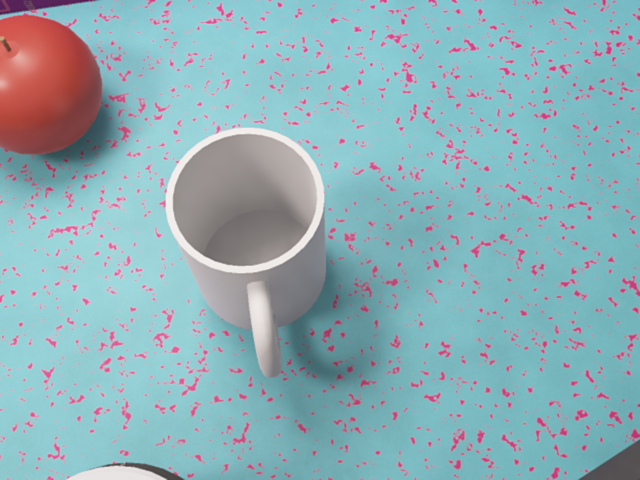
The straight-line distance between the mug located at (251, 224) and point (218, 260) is 1 inch.
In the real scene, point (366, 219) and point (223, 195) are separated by 3 inches, point to point.
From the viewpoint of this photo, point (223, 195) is 18 inches away.
